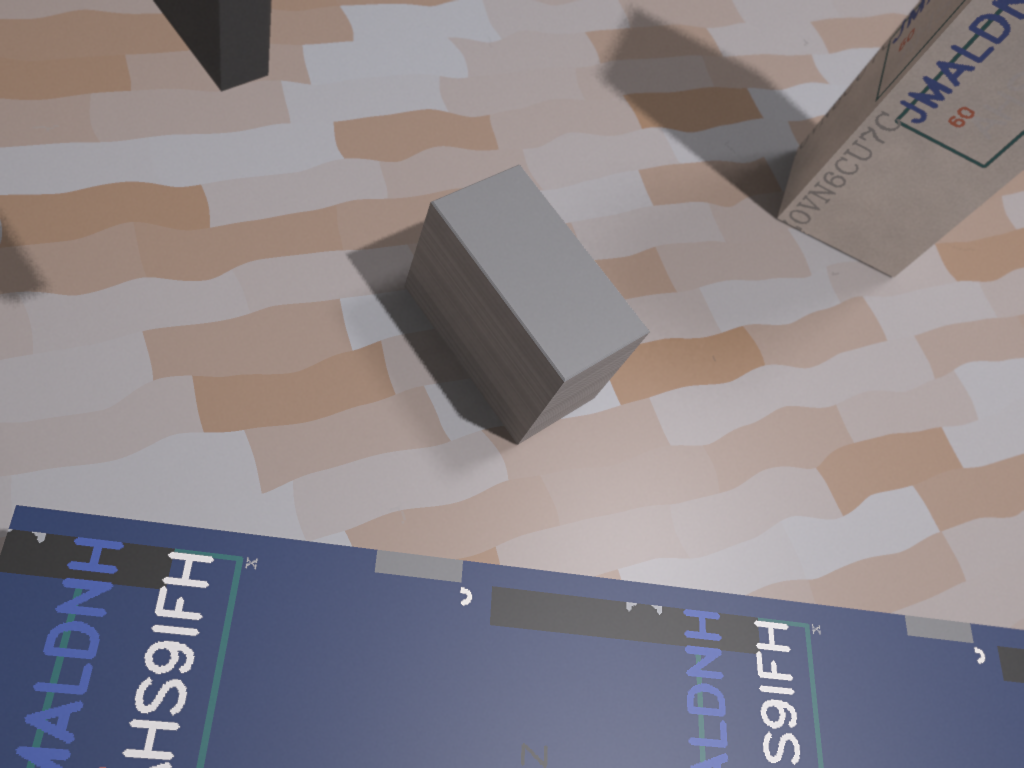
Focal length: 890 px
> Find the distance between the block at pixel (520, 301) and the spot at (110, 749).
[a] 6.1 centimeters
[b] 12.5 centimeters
[b]
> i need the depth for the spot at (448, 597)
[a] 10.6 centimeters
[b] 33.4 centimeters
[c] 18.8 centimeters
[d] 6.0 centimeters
[c]
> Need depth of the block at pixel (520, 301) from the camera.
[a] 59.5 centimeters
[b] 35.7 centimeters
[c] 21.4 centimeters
[c]
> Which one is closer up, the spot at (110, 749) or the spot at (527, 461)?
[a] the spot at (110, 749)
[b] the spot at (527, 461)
[a]
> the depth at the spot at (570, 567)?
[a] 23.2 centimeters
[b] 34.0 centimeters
[a]
